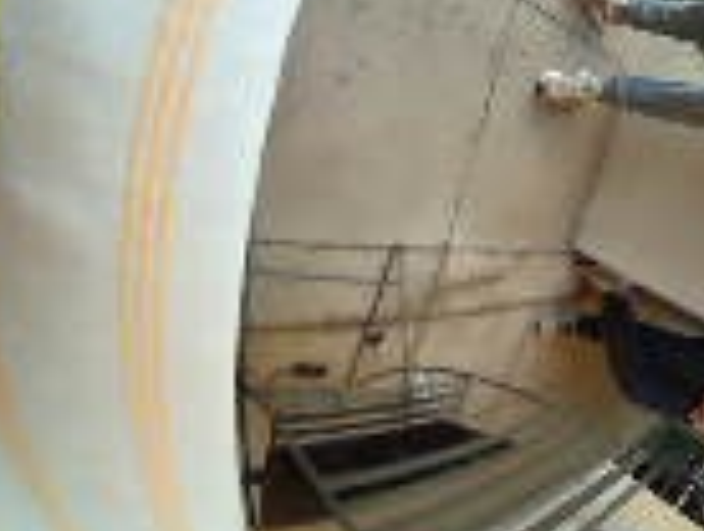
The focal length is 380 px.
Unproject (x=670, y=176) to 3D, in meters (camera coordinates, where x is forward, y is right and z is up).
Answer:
(1.008, 1.097, 0.250)

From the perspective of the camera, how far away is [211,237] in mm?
131

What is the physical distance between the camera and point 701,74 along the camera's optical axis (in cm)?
135.8

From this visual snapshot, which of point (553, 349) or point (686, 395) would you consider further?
point (553, 349)

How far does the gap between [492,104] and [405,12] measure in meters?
0.39

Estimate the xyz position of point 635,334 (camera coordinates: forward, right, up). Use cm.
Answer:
(126.3, 105.9, -34.0)

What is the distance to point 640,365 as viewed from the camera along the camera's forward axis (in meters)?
1.19

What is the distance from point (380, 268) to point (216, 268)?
1.00 metres

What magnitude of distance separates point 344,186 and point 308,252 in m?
0.19

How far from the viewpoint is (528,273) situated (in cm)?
140.2

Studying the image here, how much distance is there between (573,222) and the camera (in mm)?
1384

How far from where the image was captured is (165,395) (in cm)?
15.4

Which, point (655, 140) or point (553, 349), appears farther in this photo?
point (553, 349)

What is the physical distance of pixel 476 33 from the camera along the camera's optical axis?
0.87 meters

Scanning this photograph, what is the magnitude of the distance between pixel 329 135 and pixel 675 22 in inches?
40.07

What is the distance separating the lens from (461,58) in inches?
35.11

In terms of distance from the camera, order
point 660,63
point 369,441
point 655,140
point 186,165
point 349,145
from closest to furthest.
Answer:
point 186,165
point 369,441
point 349,145
point 655,140
point 660,63

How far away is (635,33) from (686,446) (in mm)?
5021

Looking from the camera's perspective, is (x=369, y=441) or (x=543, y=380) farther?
(x=543, y=380)

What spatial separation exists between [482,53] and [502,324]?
1037mm

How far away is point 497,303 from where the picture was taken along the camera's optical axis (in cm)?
141.0

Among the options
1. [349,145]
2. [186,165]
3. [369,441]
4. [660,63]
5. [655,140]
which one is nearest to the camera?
[186,165]

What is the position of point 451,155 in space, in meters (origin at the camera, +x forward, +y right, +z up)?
(1.029, 0.273, 0.302)
